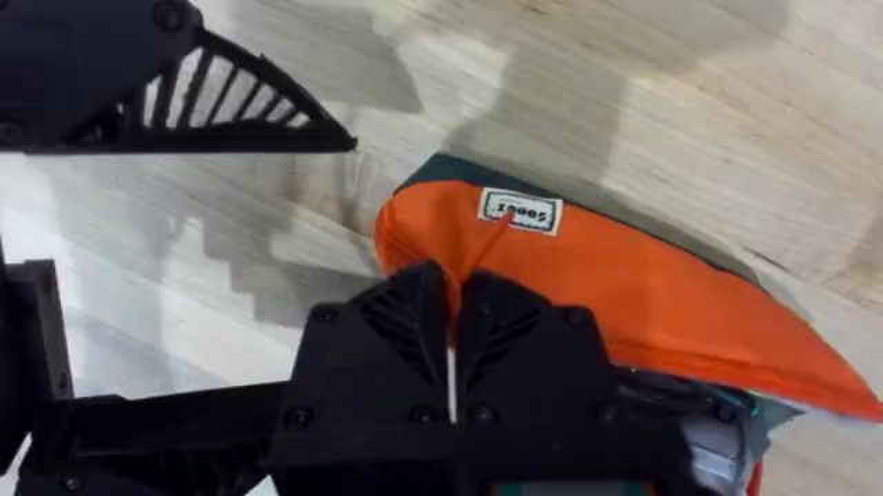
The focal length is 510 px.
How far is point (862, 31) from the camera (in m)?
0.228
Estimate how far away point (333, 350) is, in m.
0.147
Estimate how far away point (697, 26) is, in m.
0.236
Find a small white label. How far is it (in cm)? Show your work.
Pixel: (520, 214)
Edge pixels: (479, 203), (559, 218)
Size in the image = sqrt((559 - 479)**2 + (218 - 203)**2) = 81 px
Real size ~ 3.5 cm
Distance = focal length * real size / size in the image = 510 * 3.5 / 81 = 22.0 cm
